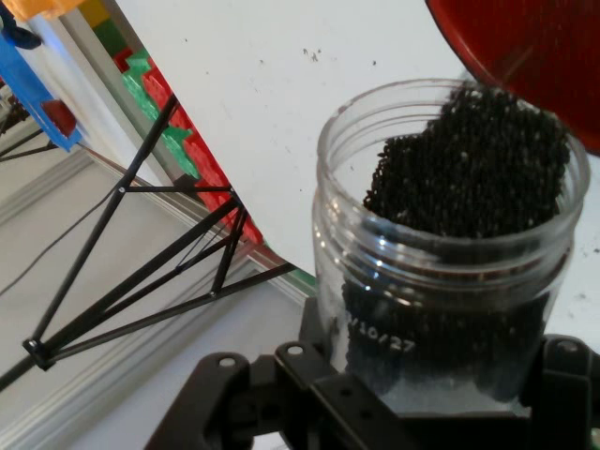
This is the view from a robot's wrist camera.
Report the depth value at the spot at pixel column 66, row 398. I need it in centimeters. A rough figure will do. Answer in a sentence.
Along the camera's viewing axis, the spot at pixel column 66, row 398 is 115 centimeters out.

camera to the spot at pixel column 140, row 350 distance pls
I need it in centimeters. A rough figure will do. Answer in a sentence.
The spot at pixel column 140, row 350 appears at a camera distance of 119 centimeters.

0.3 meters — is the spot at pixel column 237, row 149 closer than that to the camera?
No

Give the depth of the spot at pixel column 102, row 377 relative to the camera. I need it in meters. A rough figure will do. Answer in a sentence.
The range from the camera to the spot at pixel column 102, row 377 is 1.17 meters.

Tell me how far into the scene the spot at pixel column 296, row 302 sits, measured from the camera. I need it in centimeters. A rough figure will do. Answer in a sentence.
The depth of the spot at pixel column 296, row 302 is 112 centimeters.

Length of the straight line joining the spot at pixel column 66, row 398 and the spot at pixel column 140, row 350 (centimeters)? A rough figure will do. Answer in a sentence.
The actual distance between the spot at pixel column 66, row 398 and the spot at pixel column 140, row 350 is close to 17 centimeters.

